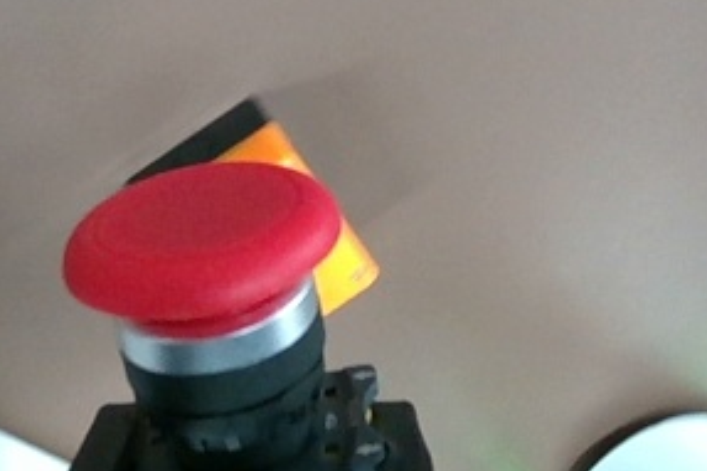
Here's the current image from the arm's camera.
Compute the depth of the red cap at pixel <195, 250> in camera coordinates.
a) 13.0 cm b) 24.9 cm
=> a)
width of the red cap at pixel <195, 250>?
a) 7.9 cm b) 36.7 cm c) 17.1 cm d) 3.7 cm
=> d)
